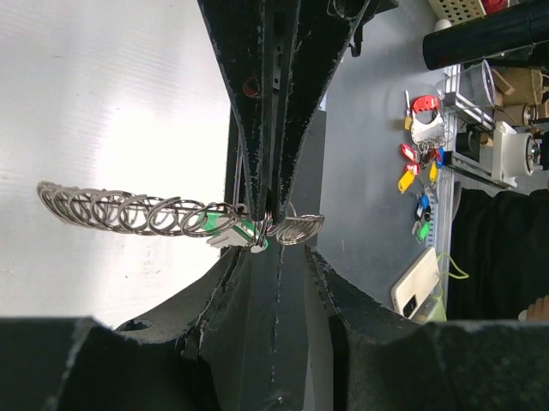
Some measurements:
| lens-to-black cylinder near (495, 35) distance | 0.632 m |
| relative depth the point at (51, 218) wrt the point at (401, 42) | -0.359 m |
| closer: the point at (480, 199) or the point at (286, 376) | The point at (286, 376) |
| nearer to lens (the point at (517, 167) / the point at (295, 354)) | The point at (295, 354) |
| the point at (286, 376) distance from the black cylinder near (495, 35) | 0.649 m |
